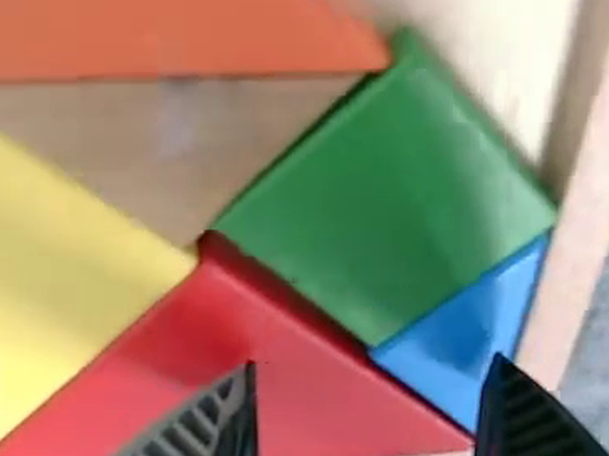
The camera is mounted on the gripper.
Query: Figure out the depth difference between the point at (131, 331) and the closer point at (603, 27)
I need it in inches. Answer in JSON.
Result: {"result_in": 1.2}
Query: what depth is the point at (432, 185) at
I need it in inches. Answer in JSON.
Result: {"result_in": 4.0}
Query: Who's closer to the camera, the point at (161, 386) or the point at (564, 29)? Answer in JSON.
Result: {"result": "point at (564, 29)"}
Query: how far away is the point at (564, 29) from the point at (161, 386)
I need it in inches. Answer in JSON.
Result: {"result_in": 3.3}
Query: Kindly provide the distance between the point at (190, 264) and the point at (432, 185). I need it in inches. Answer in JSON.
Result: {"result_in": 1.4}
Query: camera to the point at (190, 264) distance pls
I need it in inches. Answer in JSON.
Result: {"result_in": 4.3}
